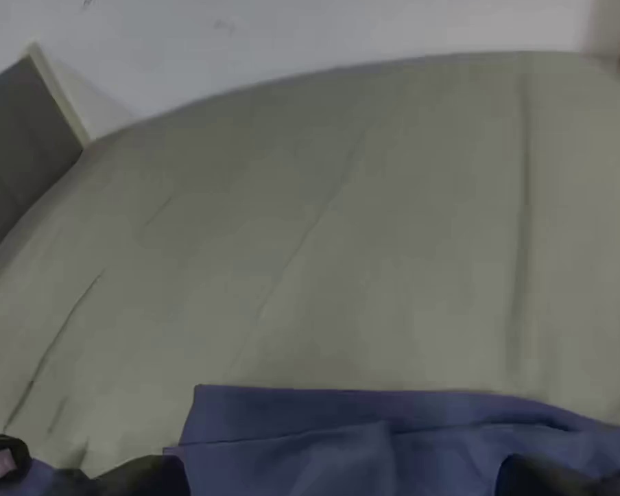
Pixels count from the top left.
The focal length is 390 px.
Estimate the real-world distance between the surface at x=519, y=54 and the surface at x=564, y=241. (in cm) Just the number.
55.7
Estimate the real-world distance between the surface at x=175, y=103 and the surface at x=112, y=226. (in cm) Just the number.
57.0
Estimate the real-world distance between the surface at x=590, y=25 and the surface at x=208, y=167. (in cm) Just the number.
85.5
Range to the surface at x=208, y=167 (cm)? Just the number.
60.5
